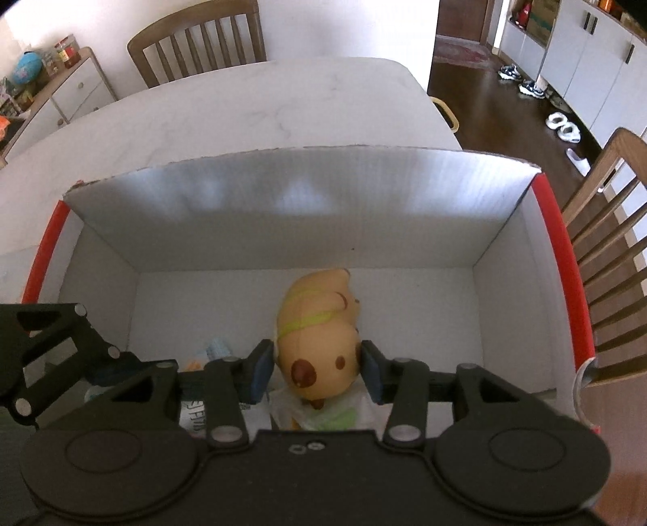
Checking: how far is the tan toy near column 318, row 338 from my camera right now, in cm? Round it. Say it as you would aloud.
Answer:
Twelve centimetres.
what length is the tan toy near column 318, row 338
[cm] Round it. Say it as you would aloud.
Answer:
Seven centimetres.
Ignore everything else; how wide is the tan toy near column 318, row 338, in cm? Round it. Say it as you would aloud.
Answer:
Four centimetres.
